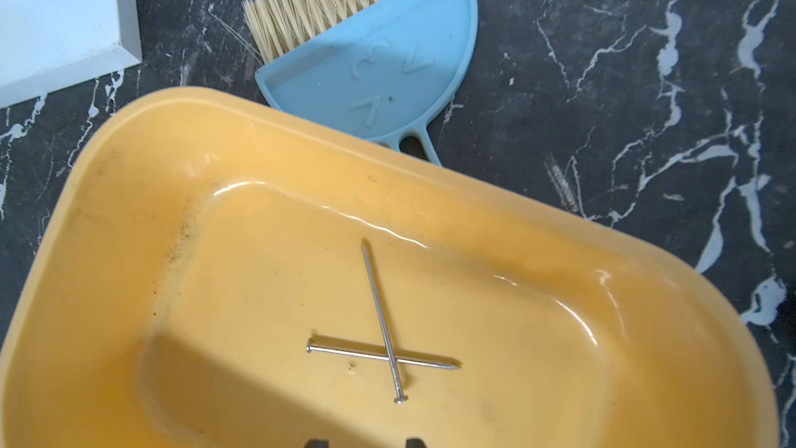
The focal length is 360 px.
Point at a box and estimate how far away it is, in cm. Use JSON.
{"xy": [53, 272], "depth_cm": 14.3}
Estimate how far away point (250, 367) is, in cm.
18.9
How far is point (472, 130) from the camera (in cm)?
18.6
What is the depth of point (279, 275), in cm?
19.2
